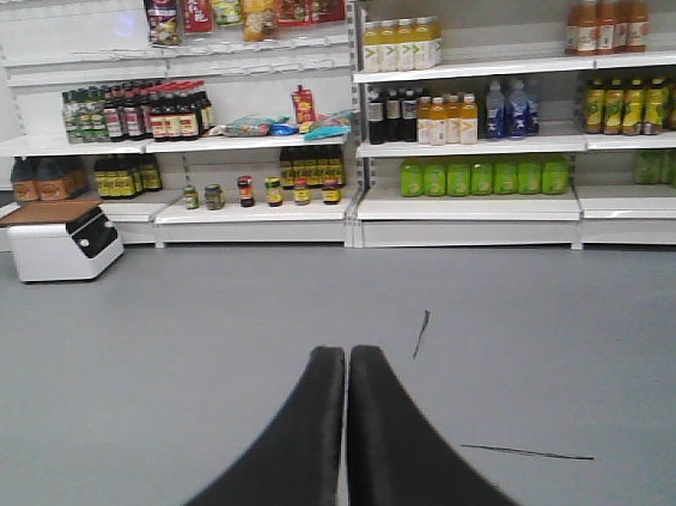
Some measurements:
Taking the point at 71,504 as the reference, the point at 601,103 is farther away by 3 feet.
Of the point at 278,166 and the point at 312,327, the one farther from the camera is the point at 278,166.
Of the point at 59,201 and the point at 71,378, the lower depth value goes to the point at 71,378.
